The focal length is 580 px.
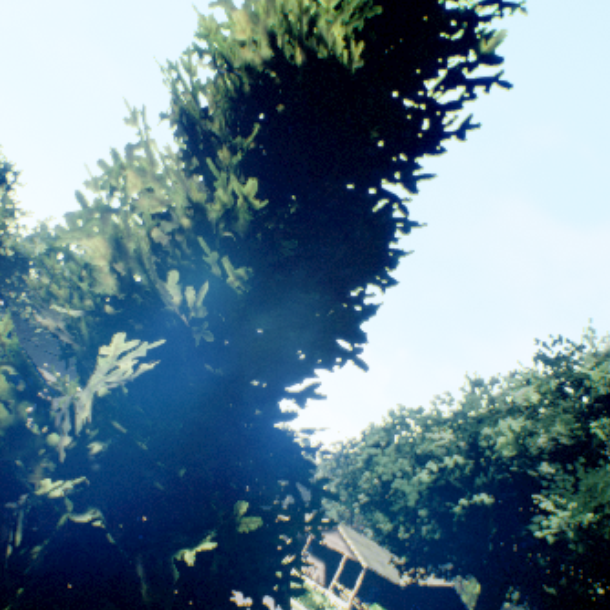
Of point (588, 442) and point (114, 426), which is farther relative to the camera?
point (588, 442)

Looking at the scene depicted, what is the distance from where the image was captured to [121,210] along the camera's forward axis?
25.6 ft

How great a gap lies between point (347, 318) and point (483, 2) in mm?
6485

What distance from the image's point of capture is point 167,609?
19.5 ft

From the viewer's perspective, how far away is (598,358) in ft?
126

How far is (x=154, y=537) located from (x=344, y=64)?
22.9ft

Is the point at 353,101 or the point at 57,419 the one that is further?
the point at 353,101

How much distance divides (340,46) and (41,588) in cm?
822

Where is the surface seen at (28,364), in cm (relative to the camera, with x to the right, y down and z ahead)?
(-338, 72, 675)

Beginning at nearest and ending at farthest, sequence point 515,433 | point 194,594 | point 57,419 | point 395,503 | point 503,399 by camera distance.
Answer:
point 57,419, point 194,594, point 515,433, point 395,503, point 503,399

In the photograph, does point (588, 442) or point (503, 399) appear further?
point (503, 399)

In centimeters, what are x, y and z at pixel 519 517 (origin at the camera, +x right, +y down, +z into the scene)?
(1206, 1224, 3425)

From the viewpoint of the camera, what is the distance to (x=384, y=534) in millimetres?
37428

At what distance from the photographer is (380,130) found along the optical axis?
351 inches

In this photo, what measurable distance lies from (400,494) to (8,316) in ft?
116

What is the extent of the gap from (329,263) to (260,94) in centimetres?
287

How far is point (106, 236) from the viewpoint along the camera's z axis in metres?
7.80

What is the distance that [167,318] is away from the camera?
766 centimetres

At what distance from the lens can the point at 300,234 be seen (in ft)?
31.3

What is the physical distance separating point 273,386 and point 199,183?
4.03 m

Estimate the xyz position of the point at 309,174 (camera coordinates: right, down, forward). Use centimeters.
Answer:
(2, -208, 962)

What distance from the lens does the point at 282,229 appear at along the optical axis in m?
9.32

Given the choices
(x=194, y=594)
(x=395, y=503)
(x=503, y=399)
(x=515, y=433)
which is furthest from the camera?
(x=503, y=399)
